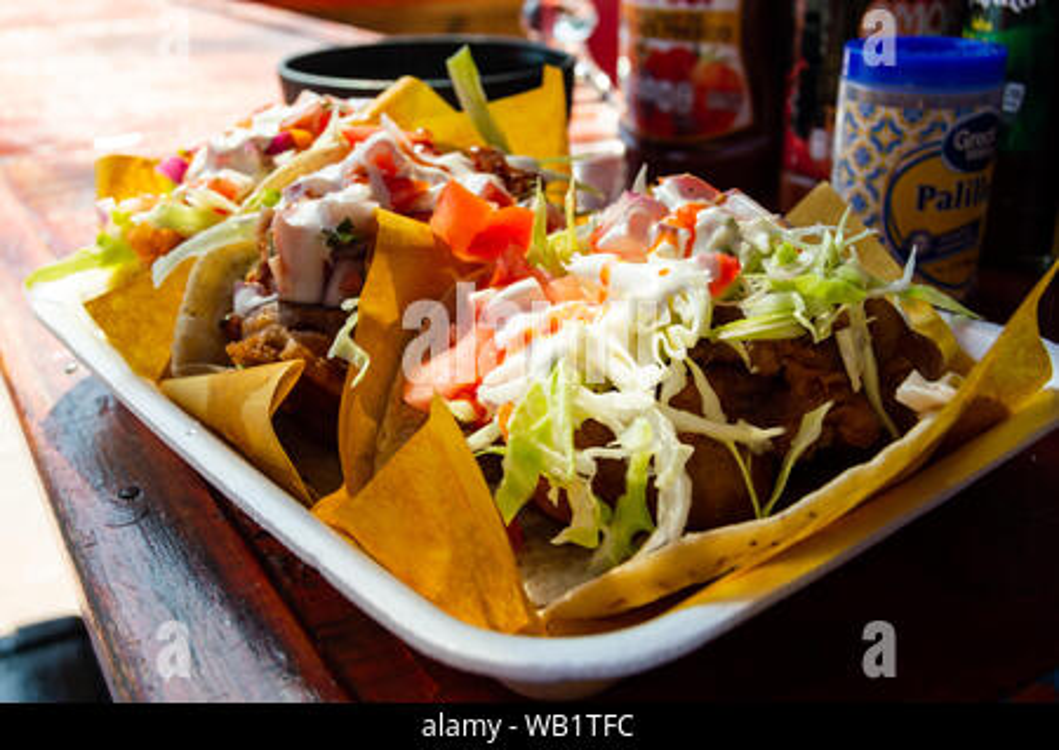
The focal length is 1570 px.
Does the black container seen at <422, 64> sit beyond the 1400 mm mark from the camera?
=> Nope.
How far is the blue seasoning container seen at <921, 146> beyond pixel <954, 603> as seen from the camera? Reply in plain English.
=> The blue seasoning container seen at <921, 146> is farther by 125 mm.
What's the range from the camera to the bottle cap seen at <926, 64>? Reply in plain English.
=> About 481 mm from the camera.
